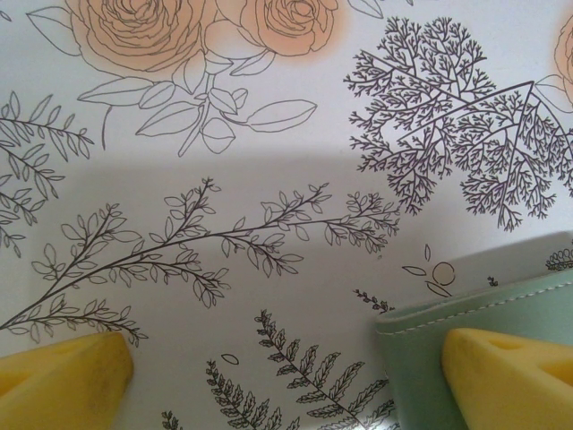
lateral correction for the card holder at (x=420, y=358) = Right 3 cm.
